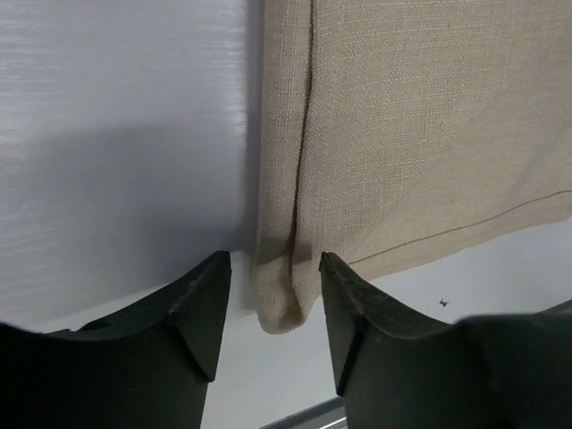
Measured from the camera, the surface at (325, 163) is 14.0 cm away.
Seen from the camera, the surface at (138, 30) lies at a depth of 9.8 cm.
From the lens, the surface at (450, 132) is about 16.3 cm away.
From the camera, the surface at (537, 300) is more distant than the surface at (517, 174) by 13.8 cm.
